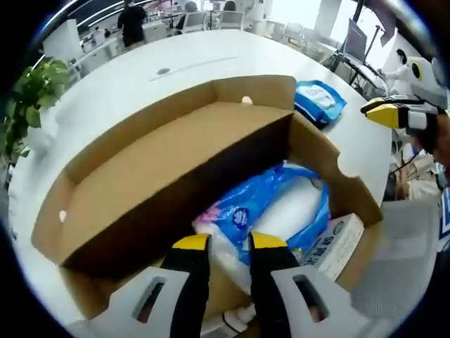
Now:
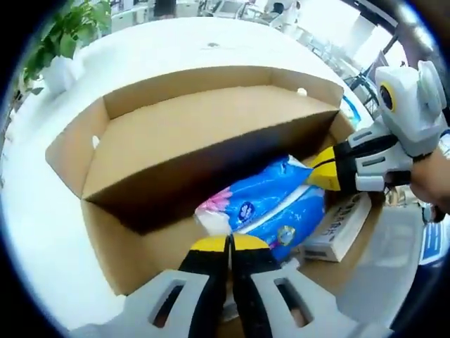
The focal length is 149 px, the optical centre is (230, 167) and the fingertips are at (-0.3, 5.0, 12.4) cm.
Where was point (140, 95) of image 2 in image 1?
[98, 153]
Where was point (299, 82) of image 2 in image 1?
[243, 90]
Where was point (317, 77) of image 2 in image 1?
[263, 77]
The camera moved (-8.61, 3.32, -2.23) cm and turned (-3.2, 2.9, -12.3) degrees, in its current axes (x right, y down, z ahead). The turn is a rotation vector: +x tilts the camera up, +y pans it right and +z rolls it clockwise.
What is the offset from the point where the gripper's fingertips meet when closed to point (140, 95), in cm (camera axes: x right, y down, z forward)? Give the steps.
Same point in image 1: (98, 153)
Lens distortion: too large to triangulate
Depth by eye ≈ 15.9 cm
Right of the camera ≈ -12.4 cm
Down from the camera ≈ -9.9 cm
Offset = (right, down, depth) − fingertips = (-12.4, -9.9, 15.9) − (-0.3, 5.0, 12.4) = (-12.1, -14.9, 3.5) cm
Between the fingers? no
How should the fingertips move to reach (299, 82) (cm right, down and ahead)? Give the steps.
Same point in image 1: (243, 90)
Lens distortion: too large to triangulate
Depth by eye ≈ 20.7 cm
Right of the camera ≈ 11.9 cm
Down from the camera ≈ -14.7 cm
Offset = (right, down, depth) − fingertips = (11.9, -14.7, 20.7) − (-0.3, 5.0, 12.4) = (12.2, -19.7, 8.3) cm
Between the fingers? no
